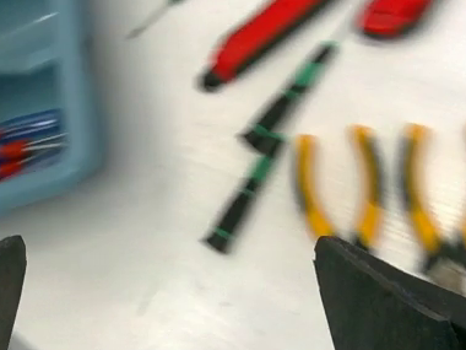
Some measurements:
The gripper backs away from the yellow-handled pliers located at [370, 214] by moving to the left.
The direction the red-handled cutter located at [404, 0] must move sideways to be horizontally centred in the image is left.
the on-screen vertical direction for getting the red-handled cutter located at [404, 0] to the yellow-handled pliers located at [370, 214] is down
